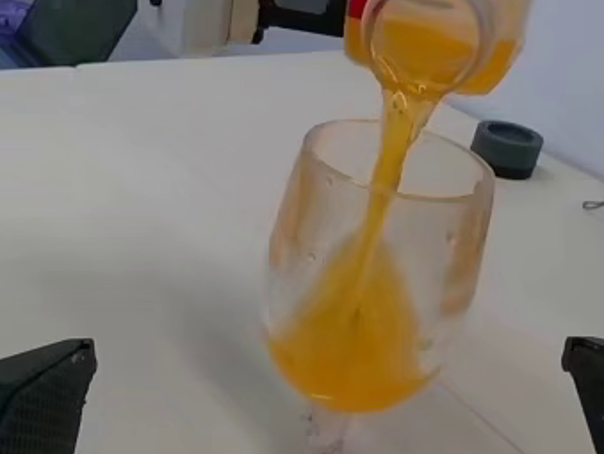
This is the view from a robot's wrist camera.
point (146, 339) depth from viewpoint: 38.6 centimeters
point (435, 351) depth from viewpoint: 24.7 centimeters
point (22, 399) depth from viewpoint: 7.4 centimeters
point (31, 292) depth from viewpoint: 40.5 centimeters
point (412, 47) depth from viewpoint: 23.0 centimeters
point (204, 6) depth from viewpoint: 24.3 centimeters
